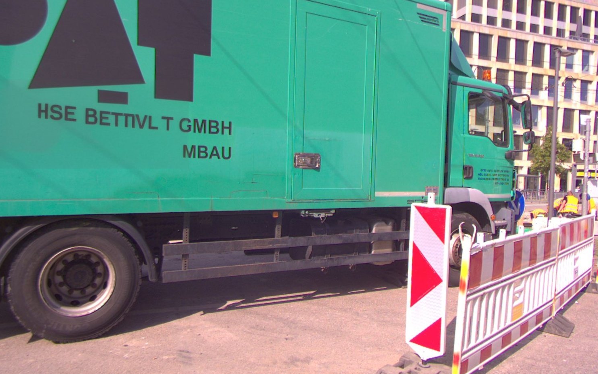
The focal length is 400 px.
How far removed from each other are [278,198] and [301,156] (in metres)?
0.50

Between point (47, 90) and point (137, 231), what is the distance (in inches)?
65.7

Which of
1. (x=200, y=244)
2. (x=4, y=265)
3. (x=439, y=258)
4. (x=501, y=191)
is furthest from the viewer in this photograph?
(x=501, y=191)

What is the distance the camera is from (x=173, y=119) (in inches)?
142

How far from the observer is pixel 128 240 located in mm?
3555

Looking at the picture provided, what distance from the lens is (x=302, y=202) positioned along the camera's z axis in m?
4.29

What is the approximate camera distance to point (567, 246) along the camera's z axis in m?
6.44

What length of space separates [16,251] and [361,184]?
11.2 feet

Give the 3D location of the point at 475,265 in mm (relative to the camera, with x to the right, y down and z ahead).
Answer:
(1247, 535, 2863)

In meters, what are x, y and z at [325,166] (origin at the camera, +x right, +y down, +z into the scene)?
(0.29, -0.22, 4.42)

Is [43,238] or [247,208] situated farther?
[247,208]

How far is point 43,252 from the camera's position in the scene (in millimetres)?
3223

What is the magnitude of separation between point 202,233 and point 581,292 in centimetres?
555

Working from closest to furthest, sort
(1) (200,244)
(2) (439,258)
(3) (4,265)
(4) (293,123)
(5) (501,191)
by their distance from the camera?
(2) (439,258), (3) (4,265), (4) (293,123), (1) (200,244), (5) (501,191)

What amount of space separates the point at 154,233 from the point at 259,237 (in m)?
1.15

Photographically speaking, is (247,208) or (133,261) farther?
(247,208)

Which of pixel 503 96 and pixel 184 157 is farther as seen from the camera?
pixel 503 96

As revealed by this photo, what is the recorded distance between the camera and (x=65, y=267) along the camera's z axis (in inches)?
140

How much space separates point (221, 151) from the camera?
3831 mm

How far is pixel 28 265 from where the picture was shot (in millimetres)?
3179

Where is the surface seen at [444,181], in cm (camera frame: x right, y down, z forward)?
(199, -7, 551)

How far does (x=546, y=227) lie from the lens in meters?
10.4

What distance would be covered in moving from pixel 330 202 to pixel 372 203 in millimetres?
649
